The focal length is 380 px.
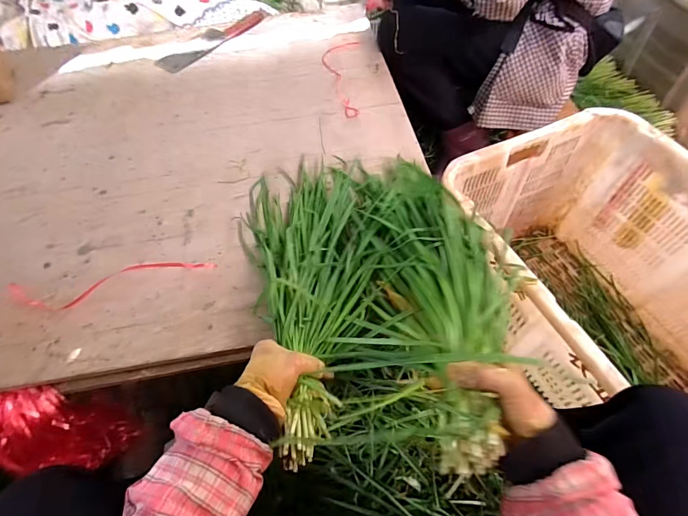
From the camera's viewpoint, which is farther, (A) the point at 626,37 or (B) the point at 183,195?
(A) the point at 626,37

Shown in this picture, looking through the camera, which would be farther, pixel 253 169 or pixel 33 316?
pixel 253 169

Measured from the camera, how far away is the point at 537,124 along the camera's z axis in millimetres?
922

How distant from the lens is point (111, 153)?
2.354 ft

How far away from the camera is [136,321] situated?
517 mm

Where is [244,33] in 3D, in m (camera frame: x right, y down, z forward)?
(-0.241, -0.544, 0.919)

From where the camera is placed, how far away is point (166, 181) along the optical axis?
2.184 feet

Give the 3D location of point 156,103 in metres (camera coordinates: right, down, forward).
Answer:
(-0.395, -0.325, 0.797)

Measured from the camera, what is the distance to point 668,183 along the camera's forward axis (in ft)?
2.455

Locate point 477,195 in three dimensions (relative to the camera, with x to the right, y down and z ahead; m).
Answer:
(0.287, -0.135, 0.811)

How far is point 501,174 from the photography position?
794 millimetres

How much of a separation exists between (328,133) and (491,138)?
669mm

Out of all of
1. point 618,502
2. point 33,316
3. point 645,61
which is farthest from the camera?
point 645,61

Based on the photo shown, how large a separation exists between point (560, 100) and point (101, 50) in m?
1.120

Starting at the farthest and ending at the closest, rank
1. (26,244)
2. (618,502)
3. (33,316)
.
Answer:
1. (26,244)
2. (33,316)
3. (618,502)

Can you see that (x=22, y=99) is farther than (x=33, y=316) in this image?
Yes

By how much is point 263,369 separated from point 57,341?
0.326 meters

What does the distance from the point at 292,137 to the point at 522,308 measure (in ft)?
1.685

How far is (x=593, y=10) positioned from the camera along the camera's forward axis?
81.2cm

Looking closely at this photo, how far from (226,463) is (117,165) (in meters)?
0.599

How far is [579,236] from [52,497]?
1.189 m

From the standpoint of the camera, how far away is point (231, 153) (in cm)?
70.7

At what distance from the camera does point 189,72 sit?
33.61 inches
